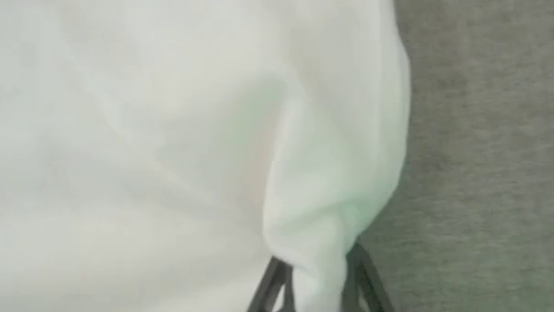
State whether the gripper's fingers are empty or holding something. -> They are holding a bunched-up part of the white cloth.
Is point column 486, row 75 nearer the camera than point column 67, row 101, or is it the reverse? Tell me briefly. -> Looks like point column 486, row 75.
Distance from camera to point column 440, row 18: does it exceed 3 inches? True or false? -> true
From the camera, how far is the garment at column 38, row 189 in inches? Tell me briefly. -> Around 7.2 inches.
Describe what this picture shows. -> A dark two-fingered gripper is at the bottom edge, pinching a piece of white fabric that lies over a grey woven-looking surface.
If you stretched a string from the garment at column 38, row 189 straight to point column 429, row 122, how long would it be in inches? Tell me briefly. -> roughly 5.7 inches
